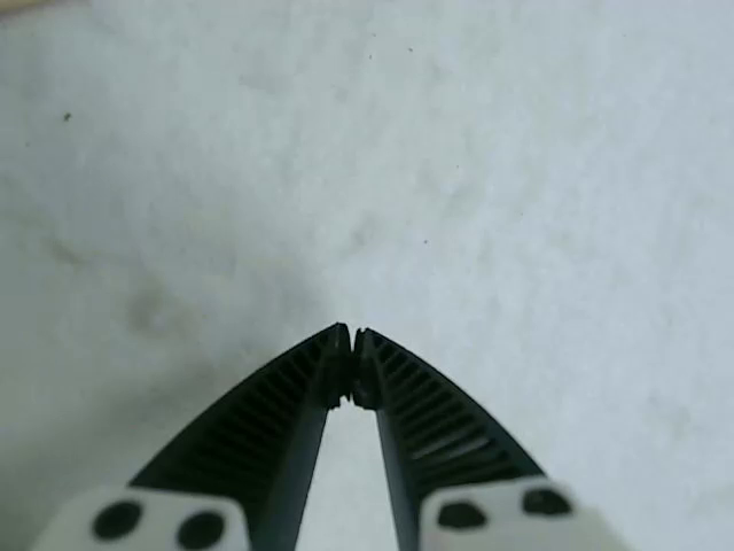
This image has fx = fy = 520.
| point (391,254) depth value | 0.158 m |
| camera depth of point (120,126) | 0.133 m |
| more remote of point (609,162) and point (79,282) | point (609,162) |
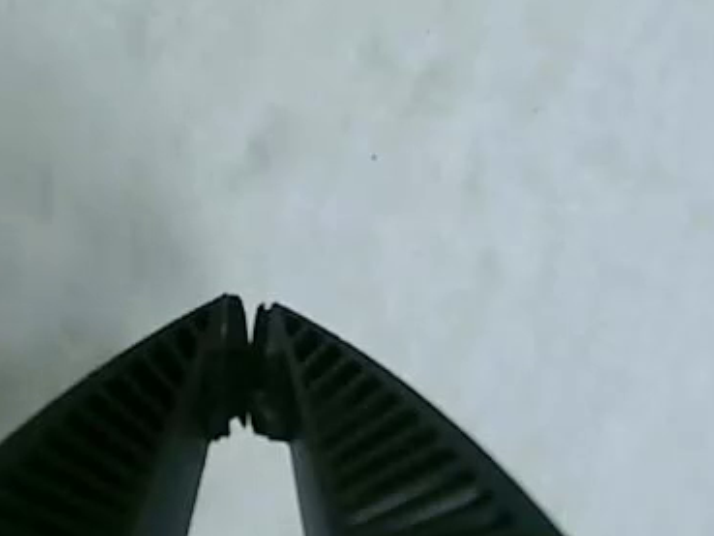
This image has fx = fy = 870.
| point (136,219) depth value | 0.143 m |
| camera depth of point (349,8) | 0.161 m |
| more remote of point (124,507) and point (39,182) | point (39,182) |
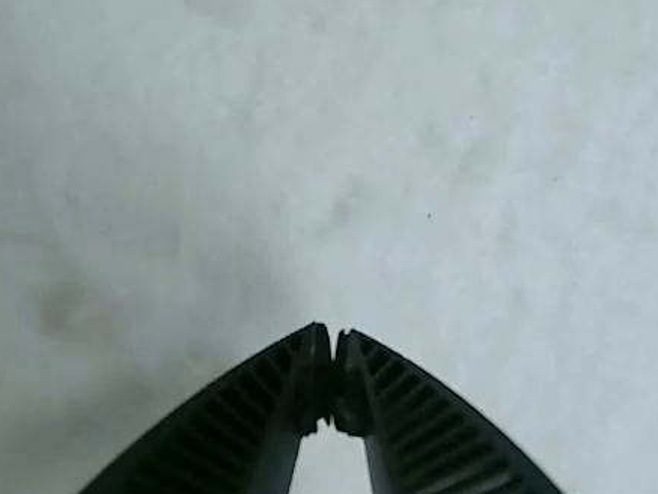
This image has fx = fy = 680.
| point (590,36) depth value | 0.183 m |
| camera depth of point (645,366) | 0.178 m |
